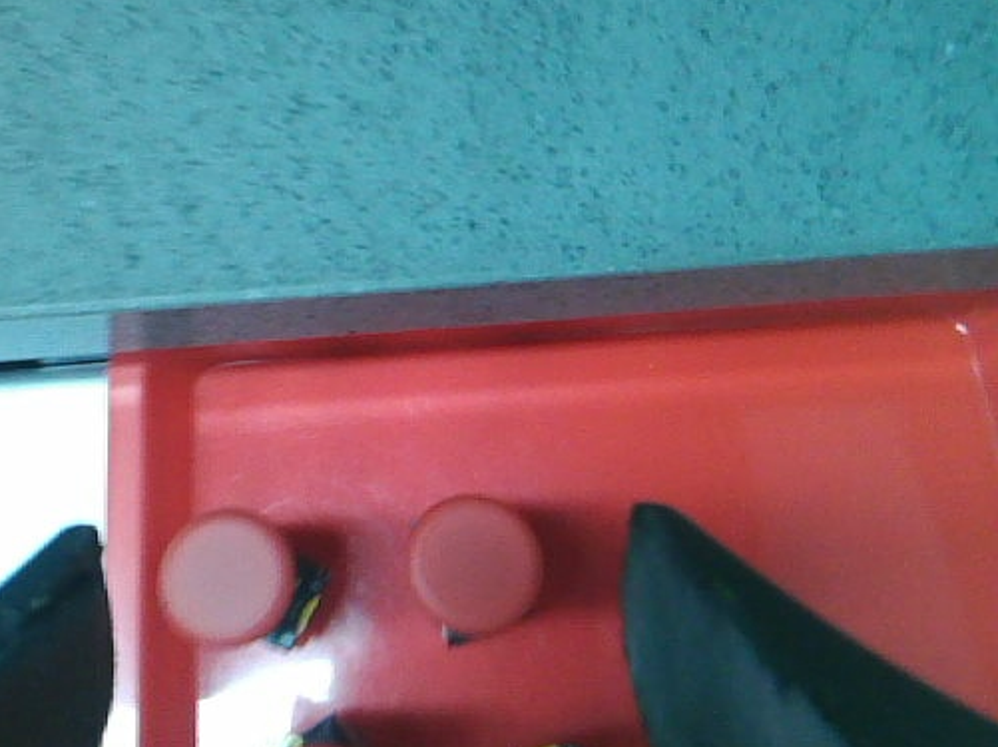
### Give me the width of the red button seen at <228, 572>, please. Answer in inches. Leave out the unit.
1.5

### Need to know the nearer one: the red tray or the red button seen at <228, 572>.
red button

